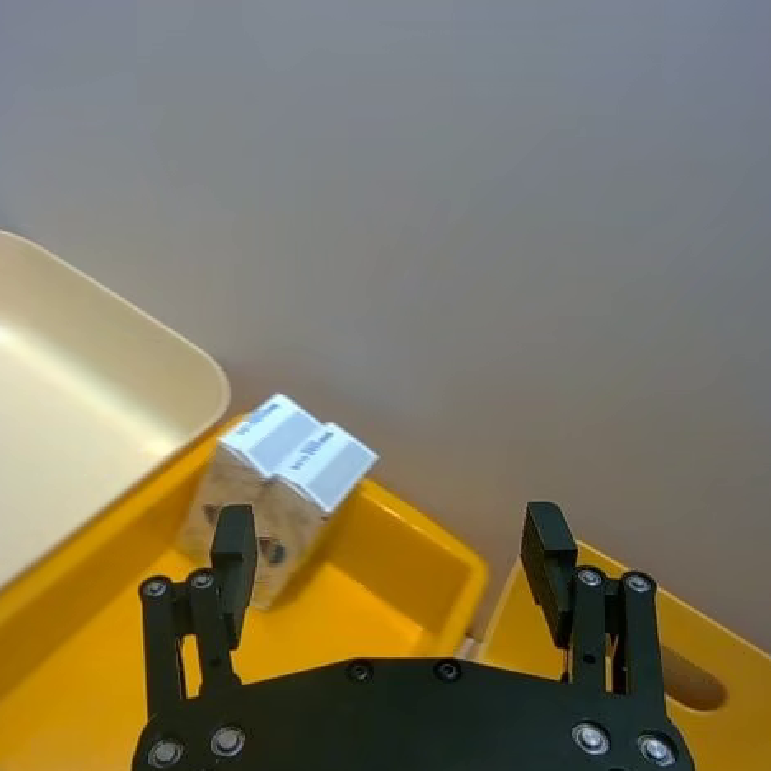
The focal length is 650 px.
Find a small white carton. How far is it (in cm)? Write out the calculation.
Pixel: (317, 478)
Opposite edges: (263, 491), (322, 533)
Size in the image = √((322 − 263)² + (533 − 491)²) = 72 px
Actual size ≈ 3.7 cm
Depth = focal length × actual size / size in the image = 650 × 3.7 / 72 = 33.4 cm
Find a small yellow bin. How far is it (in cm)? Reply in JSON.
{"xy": [23, 699], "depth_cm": 30.4}
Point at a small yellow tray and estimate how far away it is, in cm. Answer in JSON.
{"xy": [763, 728], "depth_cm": 34.8}
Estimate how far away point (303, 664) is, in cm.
36.9
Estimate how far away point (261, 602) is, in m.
0.378
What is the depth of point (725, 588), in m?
0.337
